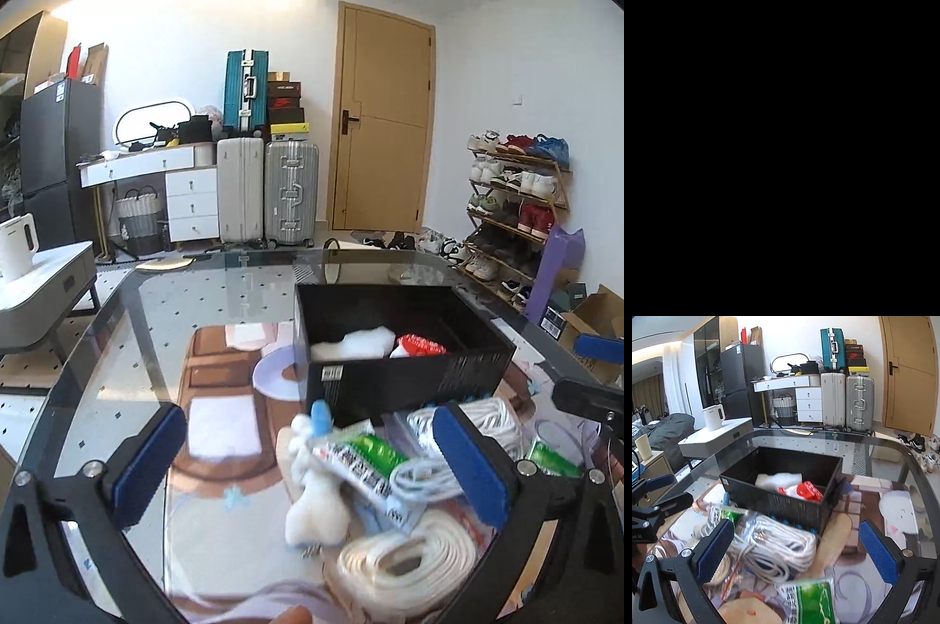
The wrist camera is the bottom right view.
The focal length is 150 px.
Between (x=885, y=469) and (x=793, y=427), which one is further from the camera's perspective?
(x=793, y=427)

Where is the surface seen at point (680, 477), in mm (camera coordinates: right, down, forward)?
(-1123, 60, 1340)

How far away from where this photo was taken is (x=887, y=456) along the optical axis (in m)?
0.388

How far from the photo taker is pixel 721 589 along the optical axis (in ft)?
0.458

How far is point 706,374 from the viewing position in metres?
2.174

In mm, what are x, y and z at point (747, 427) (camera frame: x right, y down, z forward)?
(-361, -396, 1350)

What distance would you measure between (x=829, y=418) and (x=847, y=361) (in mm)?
825

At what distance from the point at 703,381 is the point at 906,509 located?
10.817 ft

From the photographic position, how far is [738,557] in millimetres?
147

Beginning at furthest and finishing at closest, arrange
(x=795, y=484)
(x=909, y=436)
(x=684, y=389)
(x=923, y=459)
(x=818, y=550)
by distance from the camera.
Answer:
(x=684, y=389), (x=909, y=436), (x=923, y=459), (x=795, y=484), (x=818, y=550)

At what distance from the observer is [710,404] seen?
251.5 centimetres

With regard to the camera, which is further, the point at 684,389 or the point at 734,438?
the point at 684,389

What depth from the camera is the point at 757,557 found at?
0.150 metres

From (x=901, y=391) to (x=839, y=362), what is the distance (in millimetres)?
1036

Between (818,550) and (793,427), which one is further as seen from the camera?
(793,427)

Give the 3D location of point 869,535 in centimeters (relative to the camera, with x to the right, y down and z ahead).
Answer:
(5.4, 4.3, 8.2)

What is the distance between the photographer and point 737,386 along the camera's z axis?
205.0cm

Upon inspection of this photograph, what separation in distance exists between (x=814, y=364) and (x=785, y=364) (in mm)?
585

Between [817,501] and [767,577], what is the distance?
141 millimetres

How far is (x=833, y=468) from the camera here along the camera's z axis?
25.7cm

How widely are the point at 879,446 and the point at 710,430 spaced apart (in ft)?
4.373

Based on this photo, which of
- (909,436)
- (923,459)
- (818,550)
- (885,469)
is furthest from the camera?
(909,436)

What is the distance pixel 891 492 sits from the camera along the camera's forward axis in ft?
0.826
